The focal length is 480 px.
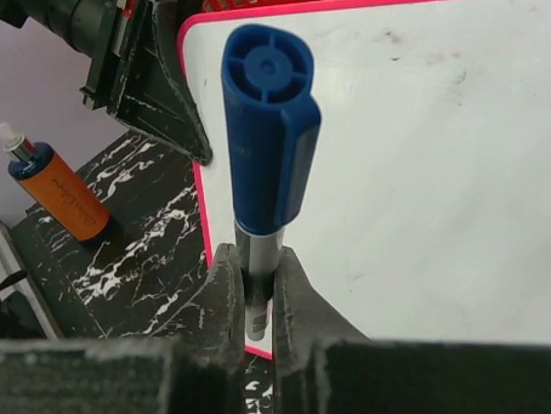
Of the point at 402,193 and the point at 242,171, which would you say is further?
the point at 402,193

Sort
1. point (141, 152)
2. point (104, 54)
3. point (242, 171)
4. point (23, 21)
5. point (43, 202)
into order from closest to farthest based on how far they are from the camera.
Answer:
point (242, 171)
point (104, 54)
point (23, 21)
point (43, 202)
point (141, 152)

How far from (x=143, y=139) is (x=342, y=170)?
49.9 cm

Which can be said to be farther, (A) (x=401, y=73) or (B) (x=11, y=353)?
(A) (x=401, y=73)

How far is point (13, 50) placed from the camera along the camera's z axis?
2.151 feet

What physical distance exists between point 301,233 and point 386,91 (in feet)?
0.404

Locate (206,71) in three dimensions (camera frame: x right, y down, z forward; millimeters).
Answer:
(-48, -95, 330)

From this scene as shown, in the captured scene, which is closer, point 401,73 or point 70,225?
point 401,73

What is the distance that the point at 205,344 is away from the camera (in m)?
0.079

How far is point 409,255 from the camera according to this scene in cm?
31.0

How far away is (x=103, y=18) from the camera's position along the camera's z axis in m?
0.314

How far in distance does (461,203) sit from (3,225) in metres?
0.698

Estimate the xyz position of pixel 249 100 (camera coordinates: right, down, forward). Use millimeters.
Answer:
(-4, -15, 67)

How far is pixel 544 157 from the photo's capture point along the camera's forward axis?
0.802 feet

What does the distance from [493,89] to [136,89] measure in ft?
0.781

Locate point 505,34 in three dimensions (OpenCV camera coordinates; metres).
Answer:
(0.111, -0.083, 0.228)

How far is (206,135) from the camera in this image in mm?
353

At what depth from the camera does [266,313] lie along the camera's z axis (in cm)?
13.8

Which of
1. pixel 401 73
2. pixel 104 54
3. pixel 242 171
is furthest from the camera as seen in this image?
pixel 104 54

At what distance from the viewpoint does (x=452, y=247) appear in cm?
29.2

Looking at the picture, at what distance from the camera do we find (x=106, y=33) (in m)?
0.317

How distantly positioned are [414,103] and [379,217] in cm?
7.9

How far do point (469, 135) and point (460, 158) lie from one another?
0.014 m
